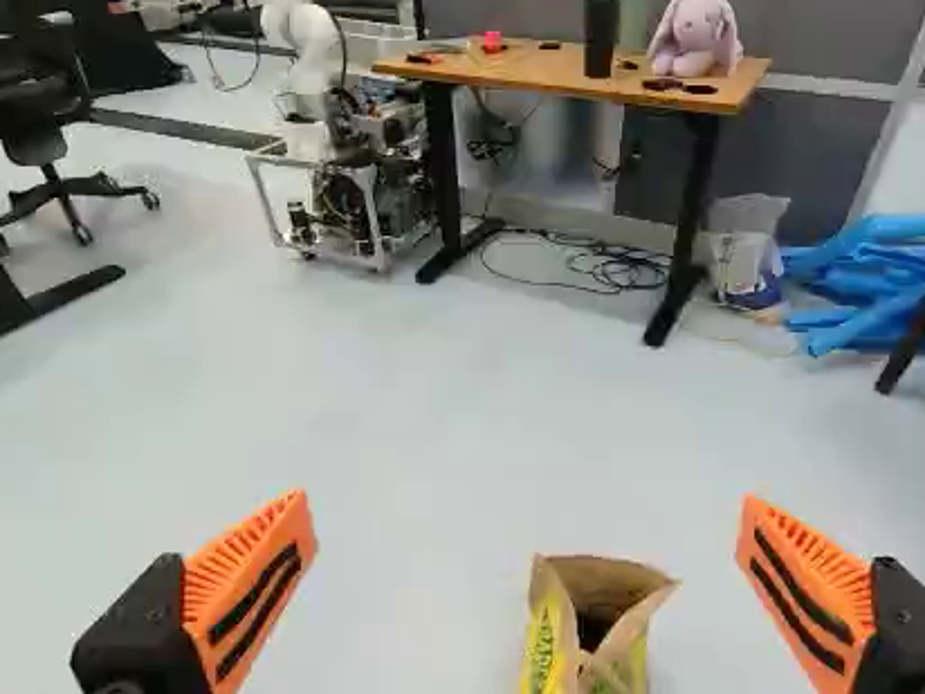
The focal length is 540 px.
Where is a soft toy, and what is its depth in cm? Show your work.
Location: (694, 41)
Edges: (656, 32), (737, 32)
Apparent span = 737 − 656 = 81 px
True span ≈ 19.8 cm
Depth = focal length × true span ÷ apparent span = 540 × 19.8 ÷ 81 = 132.0 cm
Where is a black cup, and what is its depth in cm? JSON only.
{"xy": [600, 12], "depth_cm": 125.3}
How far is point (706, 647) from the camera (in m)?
0.97
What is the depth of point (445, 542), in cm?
113.0
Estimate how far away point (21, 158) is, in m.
2.06
